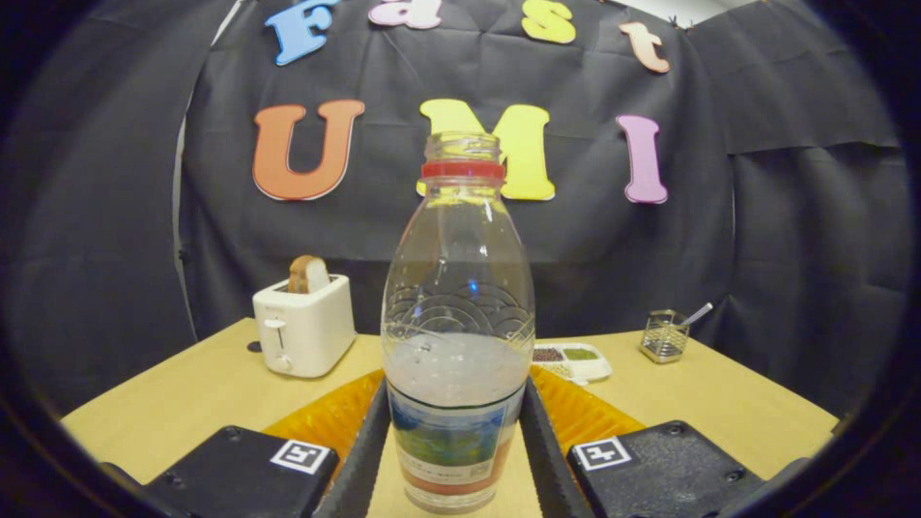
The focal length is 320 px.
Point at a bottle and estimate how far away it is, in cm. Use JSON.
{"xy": [457, 297], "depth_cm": 9.4}
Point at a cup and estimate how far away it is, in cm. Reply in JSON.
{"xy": [663, 340], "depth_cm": 52.8}
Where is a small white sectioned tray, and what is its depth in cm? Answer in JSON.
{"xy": [573, 359], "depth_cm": 54.5}
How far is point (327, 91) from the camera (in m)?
0.691
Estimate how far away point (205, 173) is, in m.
0.646
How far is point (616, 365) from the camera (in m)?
0.523
